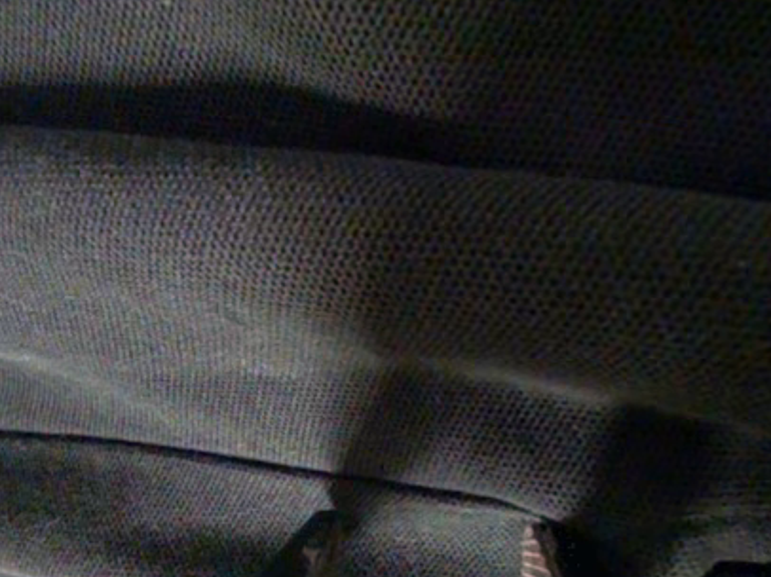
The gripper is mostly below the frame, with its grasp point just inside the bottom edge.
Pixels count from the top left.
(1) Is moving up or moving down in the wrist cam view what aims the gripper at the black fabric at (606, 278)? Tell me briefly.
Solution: Shift up.
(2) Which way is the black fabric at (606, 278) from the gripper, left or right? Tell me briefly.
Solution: Easy: right.
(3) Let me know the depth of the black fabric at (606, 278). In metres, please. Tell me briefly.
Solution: Approximately 0.063 metres.
